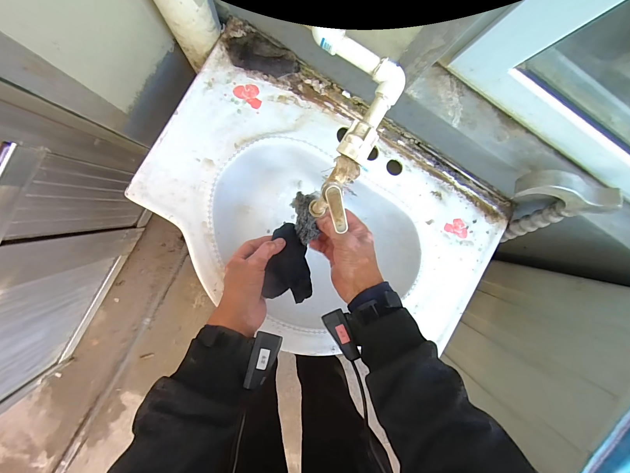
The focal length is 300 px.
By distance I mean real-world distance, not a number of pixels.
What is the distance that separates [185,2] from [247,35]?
13.4cm

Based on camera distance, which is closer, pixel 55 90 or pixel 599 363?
pixel 55 90

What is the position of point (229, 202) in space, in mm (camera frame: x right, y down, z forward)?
(-153, -62, 533)

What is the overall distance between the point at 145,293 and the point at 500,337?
1216 millimetres

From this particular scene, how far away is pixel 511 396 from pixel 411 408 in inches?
18.61

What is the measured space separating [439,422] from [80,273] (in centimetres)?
100.3

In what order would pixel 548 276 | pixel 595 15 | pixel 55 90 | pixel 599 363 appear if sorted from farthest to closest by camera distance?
1. pixel 548 276
2. pixel 599 363
3. pixel 55 90
4. pixel 595 15

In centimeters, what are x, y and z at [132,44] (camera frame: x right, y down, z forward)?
(-26.7, -28.1, 43.5)

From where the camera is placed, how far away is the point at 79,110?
417 millimetres

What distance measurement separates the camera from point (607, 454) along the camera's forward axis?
390 mm

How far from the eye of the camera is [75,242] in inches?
30.41

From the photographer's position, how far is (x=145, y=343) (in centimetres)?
120.6

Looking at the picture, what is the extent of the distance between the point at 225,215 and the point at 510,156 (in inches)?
18.40

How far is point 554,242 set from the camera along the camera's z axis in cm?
68.3

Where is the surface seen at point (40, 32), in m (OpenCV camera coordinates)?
(-0.290, -0.216, 0.314)

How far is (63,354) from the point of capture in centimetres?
105.2

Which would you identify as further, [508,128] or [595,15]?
[508,128]

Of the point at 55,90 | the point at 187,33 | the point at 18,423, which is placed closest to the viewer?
the point at 55,90

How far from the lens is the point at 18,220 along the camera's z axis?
557mm

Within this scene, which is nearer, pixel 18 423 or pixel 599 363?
pixel 599 363

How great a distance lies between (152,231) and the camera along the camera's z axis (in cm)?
116.0

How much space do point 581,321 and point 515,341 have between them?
6.54 inches

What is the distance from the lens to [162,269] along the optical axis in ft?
3.896
